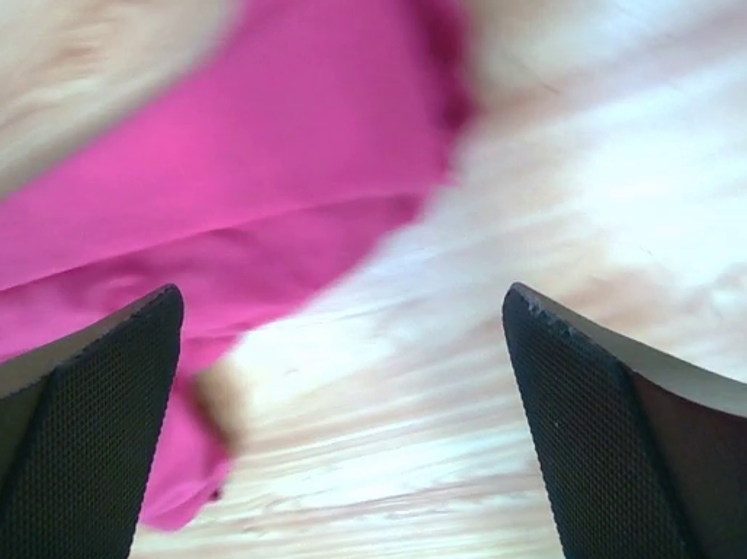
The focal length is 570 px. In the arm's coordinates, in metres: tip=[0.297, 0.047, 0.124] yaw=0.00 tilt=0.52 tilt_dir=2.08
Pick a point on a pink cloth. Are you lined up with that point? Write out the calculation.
Pink cloth: pixel (259, 179)
Spot straight below the gripper: (403, 194)
Offset right in the image ≈ -0.059 m
Offset up in the image ≈ 0.002 m
Image right, in the arm's axes = (cos(yaw), sin(yaw)) = (cos(0.00), sin(0.00)) = (1.000, 0.000)
Image up, in the arm's axes = (-sin(yaw), cos(yaw)) = (0.000, 1.000)
Move = offset right × image right + offset up × image up = -0.059 × (1.000, 0.000) + 0.002 × (0.000, 1.000) = (-0.059, 0.002) m
Target = tip + move = (0.297, 0.047) + (-0.059, 0.002) = (0.238, 0.049) m
Distance to move = √((-0.059)² + 0.002²) = 0.059 m
Lined up (within 0.02 m)? 0.059 ≥ 0.02, so no
